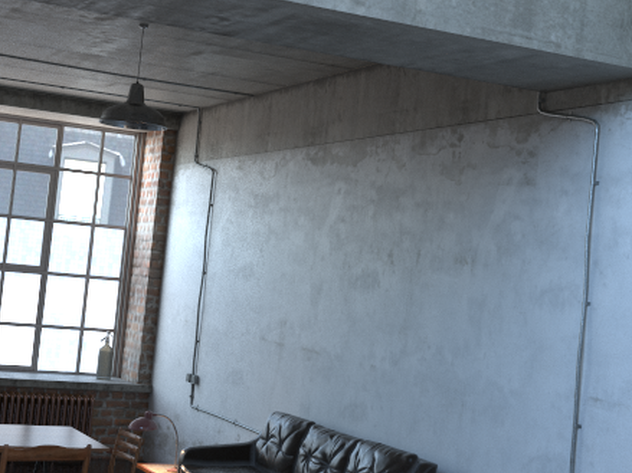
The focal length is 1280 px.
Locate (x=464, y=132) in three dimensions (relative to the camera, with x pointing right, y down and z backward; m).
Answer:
(1.02, -0.72, -8.76)

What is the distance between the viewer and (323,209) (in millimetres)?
10731

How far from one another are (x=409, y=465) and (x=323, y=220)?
2843 mm

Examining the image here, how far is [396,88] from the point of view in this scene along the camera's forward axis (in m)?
9.74

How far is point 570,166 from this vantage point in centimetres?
761

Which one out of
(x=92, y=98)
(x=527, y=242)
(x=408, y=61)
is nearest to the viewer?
(x=408, y=61)

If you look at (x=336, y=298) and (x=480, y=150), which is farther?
(x=336, y=298)

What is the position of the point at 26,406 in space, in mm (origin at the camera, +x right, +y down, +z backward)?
(-3038, 1778, -13623)

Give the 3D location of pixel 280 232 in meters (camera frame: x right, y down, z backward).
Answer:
(-0.32, -0.04, -11.52)

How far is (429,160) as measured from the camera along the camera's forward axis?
9166 mm

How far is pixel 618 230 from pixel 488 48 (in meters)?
1.33

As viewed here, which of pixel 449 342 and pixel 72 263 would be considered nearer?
pixel 449 342

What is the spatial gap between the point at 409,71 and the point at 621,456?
146 inches

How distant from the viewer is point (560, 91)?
7.77 meters

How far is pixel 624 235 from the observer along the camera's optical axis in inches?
279

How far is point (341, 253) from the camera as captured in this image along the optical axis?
33.9 ft

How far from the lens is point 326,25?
647cm

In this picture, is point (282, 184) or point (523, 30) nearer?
point (523, 30)

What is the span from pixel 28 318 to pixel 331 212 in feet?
17.7

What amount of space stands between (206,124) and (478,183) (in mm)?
5627

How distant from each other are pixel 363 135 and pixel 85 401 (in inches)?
210

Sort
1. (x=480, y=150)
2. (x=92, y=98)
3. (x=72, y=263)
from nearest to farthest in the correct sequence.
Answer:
1. (x=480, y=150)
2. (x=92, y=98)
3. (x=72, y=263)

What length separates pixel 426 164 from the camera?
9200mm
